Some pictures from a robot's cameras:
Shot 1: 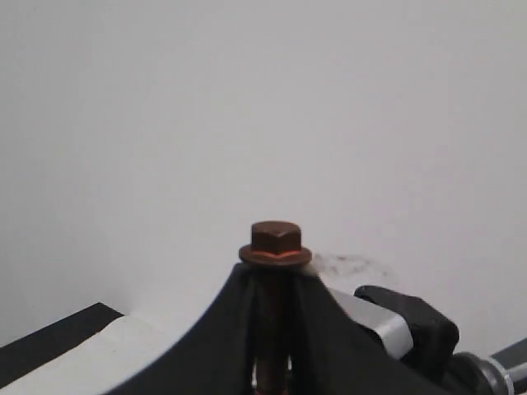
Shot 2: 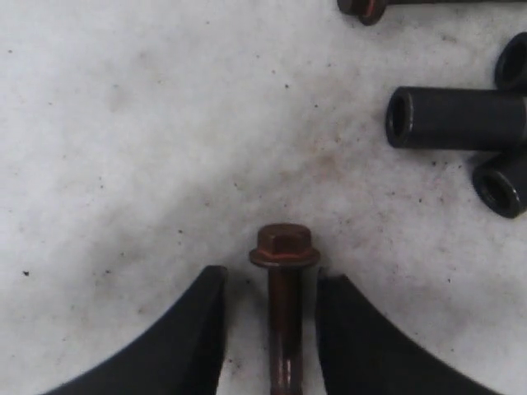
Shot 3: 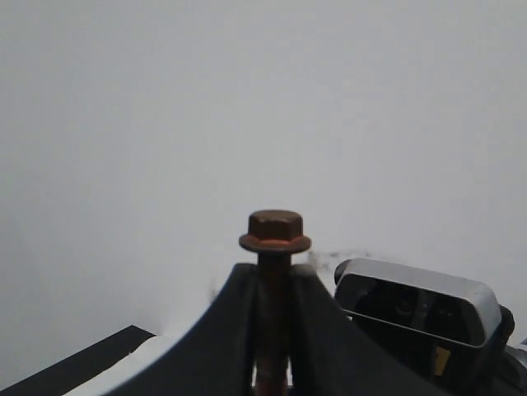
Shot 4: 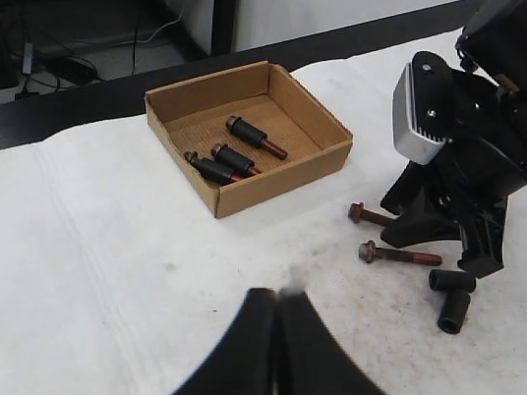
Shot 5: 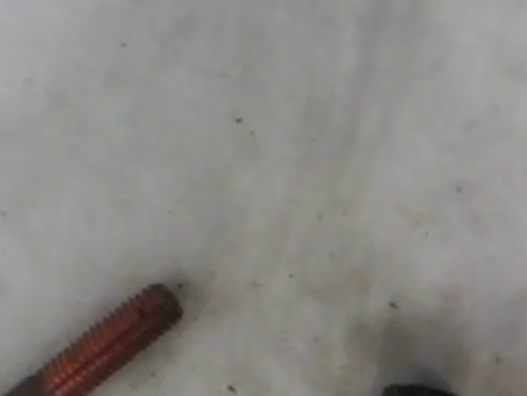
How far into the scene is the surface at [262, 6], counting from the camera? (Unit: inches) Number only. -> 6.3
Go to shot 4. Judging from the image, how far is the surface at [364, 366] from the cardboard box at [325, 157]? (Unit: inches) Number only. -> 7.6
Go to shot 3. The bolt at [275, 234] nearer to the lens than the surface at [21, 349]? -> yes
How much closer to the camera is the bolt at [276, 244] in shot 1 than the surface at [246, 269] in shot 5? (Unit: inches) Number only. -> 2.1
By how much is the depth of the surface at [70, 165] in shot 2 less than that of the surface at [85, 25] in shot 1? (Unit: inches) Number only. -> 26.4
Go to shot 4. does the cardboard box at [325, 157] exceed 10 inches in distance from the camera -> yes
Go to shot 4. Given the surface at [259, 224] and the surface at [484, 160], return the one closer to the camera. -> surface at [484, 160]
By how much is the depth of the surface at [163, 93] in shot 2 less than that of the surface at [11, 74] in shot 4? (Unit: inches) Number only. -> 58.6
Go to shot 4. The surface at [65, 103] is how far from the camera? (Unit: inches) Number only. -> 20.7
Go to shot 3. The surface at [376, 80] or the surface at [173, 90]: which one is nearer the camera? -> surface at [376, 80]
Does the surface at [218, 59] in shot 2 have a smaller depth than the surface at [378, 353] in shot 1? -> no
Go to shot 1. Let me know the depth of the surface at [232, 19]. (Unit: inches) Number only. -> 27.0
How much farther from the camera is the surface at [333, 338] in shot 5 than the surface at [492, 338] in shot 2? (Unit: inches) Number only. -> 1.2
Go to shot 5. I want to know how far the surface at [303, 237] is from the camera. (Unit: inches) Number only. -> 6.3
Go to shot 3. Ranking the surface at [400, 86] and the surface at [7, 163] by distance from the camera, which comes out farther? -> surface at [7, 163]
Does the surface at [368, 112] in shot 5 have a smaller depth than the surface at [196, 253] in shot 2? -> no
